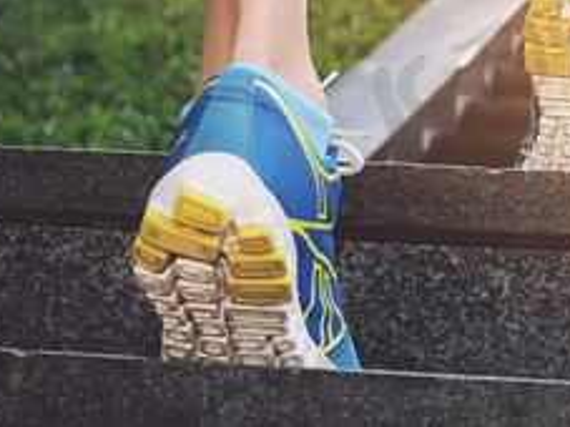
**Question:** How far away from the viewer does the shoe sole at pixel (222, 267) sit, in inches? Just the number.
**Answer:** 39.0

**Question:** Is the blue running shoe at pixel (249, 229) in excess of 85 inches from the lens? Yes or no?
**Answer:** no

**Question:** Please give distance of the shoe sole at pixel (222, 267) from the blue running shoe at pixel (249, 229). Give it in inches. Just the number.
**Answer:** 1.1

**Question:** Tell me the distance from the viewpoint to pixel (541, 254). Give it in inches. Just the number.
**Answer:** 46.5

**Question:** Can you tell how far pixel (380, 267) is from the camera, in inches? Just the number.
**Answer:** 47.3

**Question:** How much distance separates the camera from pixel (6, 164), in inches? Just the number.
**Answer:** 48.5

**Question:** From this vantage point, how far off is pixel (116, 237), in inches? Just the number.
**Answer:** 47.9

